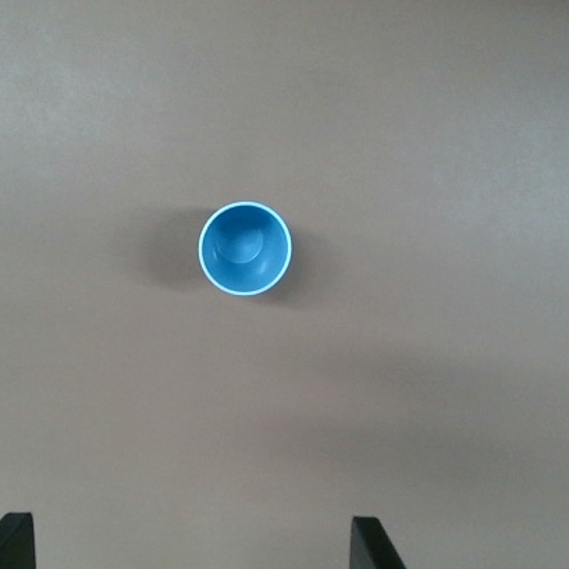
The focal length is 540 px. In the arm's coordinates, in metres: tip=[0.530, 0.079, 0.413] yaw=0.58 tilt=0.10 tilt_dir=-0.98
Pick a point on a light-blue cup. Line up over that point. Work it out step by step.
Light-blue cup: at (246, 238)
Going straight down, the gripper lands at: (218, 305)
Gap right in the image ≈ 0.031 m
Gap up in the image ≈ 0.069 m
Image right, in the arm's axes = (cos(yaw), sin(yaw)) = (cos(0.58), sin(0.58)) = (0.836, 0.548)
Image up, in the arm's axes = (-sin(yaw), cos(yaw)) = (-0.548, 0.836)
Move = gap right * image right + gap up * image up = 0.031 * (0.836, 0.548) + 0.069 * (-0.548, 0.836) = (-0.012, 0.075) m
Target = tip + move = (0.530, 0.079) + (-0.012, 0.075) = (0.518, 0.154) m
Distance to move = sqrt((-0.012)^2 + 0.075^2) = 0.076 m
Lined up to begin with (within 0.02 m)? 0.076 >= 0.02, so no
